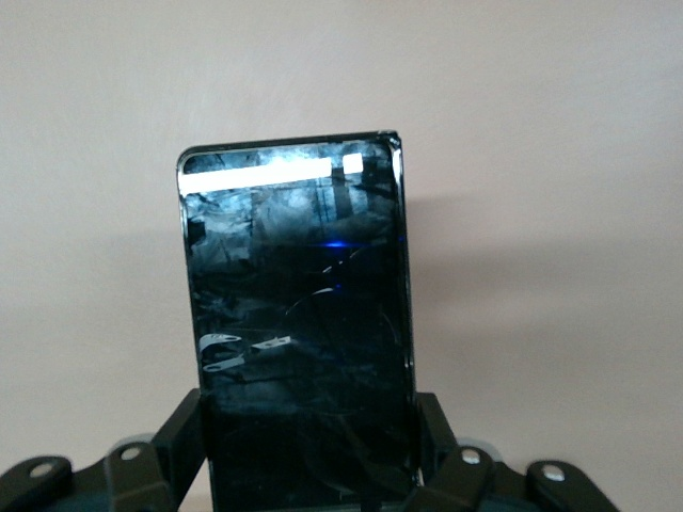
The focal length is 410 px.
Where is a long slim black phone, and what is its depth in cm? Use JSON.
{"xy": [295, 221], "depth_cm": 13.7}
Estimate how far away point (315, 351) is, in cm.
14.1
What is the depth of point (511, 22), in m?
0.249
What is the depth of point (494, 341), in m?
0.277
